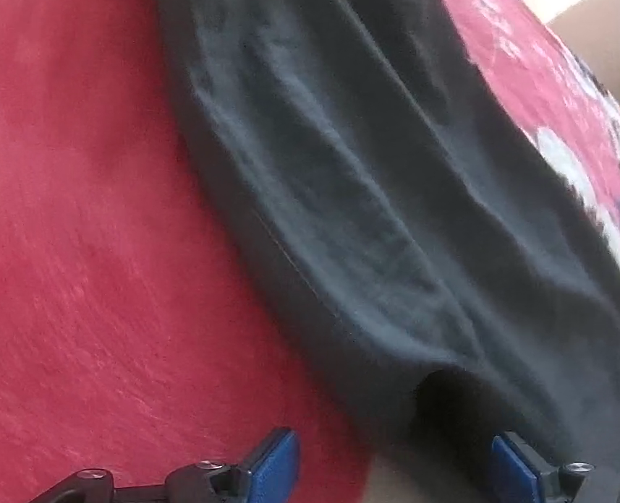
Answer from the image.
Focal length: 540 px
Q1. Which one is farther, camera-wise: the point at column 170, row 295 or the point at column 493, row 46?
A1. the point at column 493, row 46

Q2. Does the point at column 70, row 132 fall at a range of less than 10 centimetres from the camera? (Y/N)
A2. N

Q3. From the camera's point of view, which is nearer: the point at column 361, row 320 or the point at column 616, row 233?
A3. the point at column 361, row 320

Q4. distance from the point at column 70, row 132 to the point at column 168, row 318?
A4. 6.9 centimetres

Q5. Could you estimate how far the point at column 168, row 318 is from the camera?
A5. 15.7 centimetres

